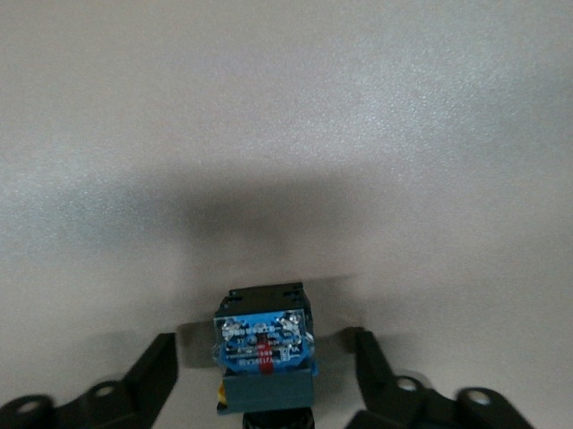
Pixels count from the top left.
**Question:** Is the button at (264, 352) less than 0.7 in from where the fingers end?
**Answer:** No

